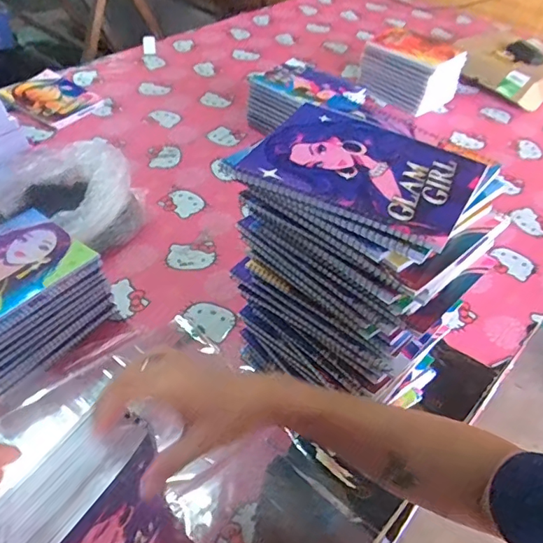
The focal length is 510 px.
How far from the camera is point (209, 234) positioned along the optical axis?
897 millimetres

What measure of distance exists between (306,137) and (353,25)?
1370mm

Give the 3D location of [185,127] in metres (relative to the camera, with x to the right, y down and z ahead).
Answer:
(-0.194, -0.323, 1.149)

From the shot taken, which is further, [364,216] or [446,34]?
[446,34]

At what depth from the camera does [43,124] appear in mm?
1122

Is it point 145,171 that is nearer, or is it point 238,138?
point 145,171

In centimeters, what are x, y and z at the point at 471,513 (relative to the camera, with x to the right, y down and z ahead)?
(16.6, 20.1, 41.8)

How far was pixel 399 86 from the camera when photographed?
134.3 centimetres

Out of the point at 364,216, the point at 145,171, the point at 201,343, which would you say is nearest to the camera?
the point at 364,216

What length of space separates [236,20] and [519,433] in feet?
5.62

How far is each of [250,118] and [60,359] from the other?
692mm

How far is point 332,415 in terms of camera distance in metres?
0.43

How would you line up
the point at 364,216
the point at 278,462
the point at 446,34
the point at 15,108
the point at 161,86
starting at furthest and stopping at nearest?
1. the point at 446,34
2. the point at 161,86
3. the point at 15,108
4. the point at 278,462
5. the point at 364,216

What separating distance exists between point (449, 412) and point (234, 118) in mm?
800

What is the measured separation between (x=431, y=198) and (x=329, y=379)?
0.24 m

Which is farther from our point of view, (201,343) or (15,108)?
(15,108)

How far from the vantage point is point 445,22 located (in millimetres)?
1794

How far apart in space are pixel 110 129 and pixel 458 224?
0.91 m

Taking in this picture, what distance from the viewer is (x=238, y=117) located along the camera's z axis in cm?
118.4

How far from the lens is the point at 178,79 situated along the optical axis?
4.354 ft

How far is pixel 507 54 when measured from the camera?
1.47 meters

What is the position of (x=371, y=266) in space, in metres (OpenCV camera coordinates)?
(0.085, -0.004, 0.429)

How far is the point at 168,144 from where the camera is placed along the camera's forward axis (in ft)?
3.63
